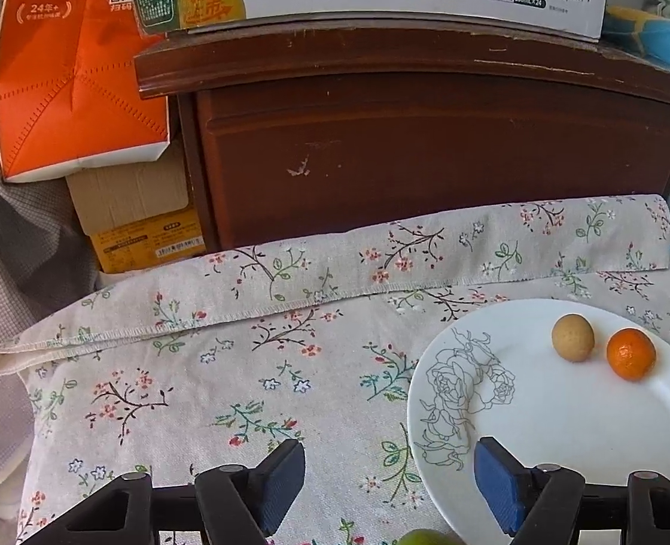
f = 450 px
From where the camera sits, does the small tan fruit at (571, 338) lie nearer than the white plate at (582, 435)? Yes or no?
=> no
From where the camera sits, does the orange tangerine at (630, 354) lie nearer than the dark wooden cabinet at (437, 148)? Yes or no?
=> yes
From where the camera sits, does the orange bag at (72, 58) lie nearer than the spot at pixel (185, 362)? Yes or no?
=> no
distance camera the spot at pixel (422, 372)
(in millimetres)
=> approx. 227 mm
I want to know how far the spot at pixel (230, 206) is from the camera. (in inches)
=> approx. 11.9 in
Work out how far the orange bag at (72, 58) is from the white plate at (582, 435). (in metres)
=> approx. 0.466 m
